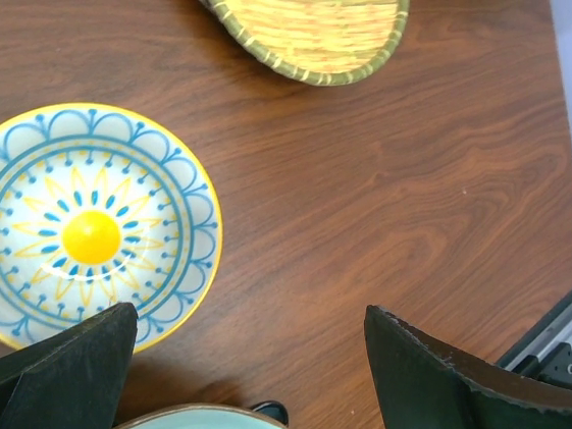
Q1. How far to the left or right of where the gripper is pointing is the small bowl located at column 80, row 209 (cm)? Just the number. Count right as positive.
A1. -9.8

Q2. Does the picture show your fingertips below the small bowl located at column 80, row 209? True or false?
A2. True

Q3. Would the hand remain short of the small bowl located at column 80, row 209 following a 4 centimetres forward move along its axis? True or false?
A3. True

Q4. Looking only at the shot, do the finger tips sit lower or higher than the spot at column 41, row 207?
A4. Lower

